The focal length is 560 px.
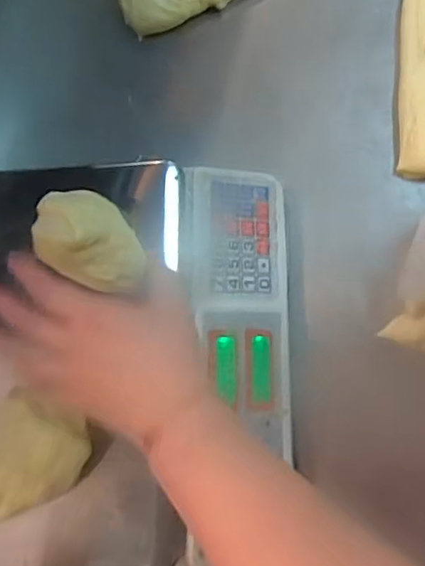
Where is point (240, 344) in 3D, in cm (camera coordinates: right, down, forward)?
(2.9, 5.1, 53.0)

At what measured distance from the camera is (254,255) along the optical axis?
55.1 centimetres

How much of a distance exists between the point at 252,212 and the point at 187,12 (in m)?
0.262

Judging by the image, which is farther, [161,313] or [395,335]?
[395,335]

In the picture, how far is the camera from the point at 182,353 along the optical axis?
38.7 cm

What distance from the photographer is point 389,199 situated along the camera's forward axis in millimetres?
567

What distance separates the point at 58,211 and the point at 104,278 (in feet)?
0.217

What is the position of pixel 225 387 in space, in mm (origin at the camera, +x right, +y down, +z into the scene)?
(15, 85, 516)

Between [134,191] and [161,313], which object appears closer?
[161,313]

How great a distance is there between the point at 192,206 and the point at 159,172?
1.73 inches

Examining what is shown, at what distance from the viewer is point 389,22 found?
583 millimetres

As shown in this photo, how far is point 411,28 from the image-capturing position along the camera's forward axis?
559 millimetres

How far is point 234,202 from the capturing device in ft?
1.796

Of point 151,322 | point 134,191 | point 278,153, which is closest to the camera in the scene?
point 151,322

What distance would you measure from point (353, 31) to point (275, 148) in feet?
0.570

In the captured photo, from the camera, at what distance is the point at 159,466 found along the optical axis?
35.4 centimetres

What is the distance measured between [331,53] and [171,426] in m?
0.438

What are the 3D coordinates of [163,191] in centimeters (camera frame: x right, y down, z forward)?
(-4.3, -8.7, 52.2)

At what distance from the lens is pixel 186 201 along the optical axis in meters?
0.528

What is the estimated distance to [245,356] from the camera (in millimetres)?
531

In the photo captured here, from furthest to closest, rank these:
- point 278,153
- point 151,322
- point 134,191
1. point 278,153
2. point 134,191
3. point 151,322

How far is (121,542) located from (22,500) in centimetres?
8.2
